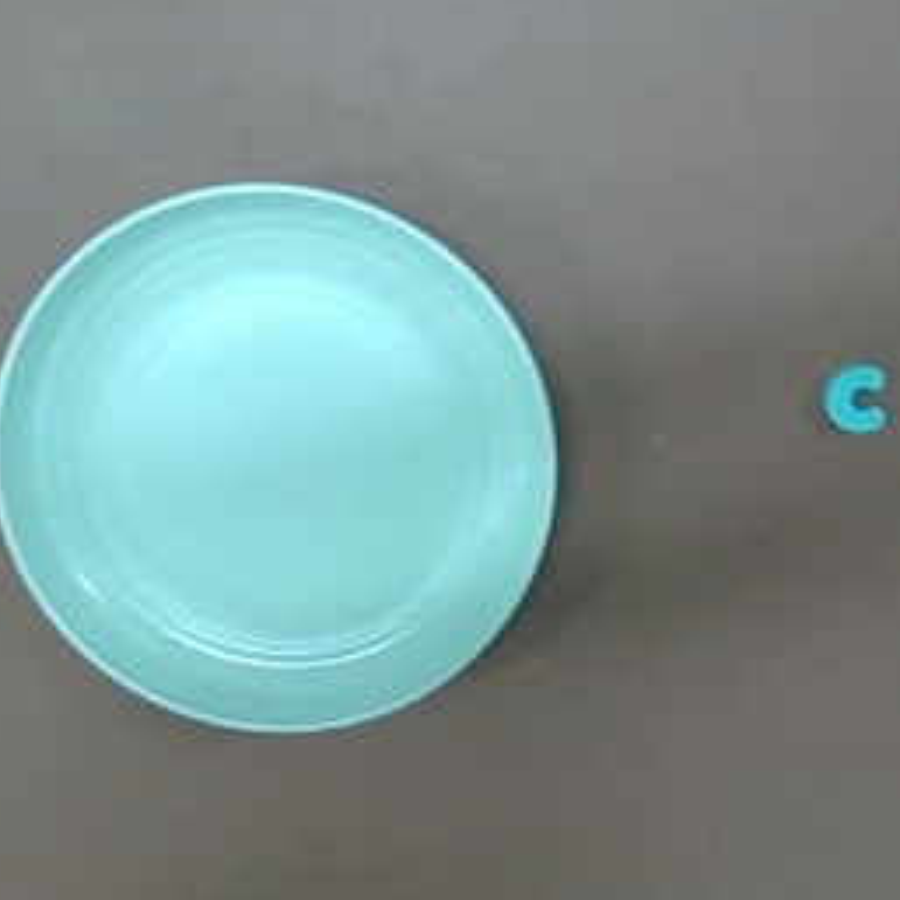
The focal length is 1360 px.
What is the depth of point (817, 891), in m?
0.553
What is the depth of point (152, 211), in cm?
45.2
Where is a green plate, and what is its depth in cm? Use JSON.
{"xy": [274, 446], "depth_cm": 49.4}
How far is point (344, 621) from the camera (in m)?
0.509
